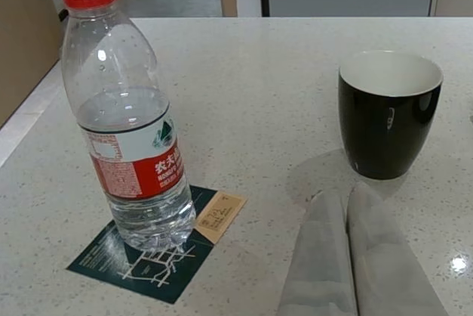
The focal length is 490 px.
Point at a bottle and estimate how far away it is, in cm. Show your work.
Pixel: (109, 63)
Edge pixels: (76, 118), (163, 92)
Span in pixels = √((163 − 76)² + (118 − 92)²) = 91 px
Physical span ≈ 5.8 cm
Distance from the camera = focal length × physical span / span in pixels = 490 × 5.8 / 91 = 31.2 cm
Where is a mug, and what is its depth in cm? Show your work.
Pixel: (391, 82)
Edge pixels: (386, 178), (391, 51)
Span in pixels = √((391 − 386)² + (178 − 51)²) = 127 px
Physical span ≈ 12.2 cm
Distance from the camera = focal length × physical span / span in pixels = 490 × 12.2 / 127 = 47.1 cm
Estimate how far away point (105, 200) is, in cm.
46.0
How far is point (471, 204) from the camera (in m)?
0.455
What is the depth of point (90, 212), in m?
0.447
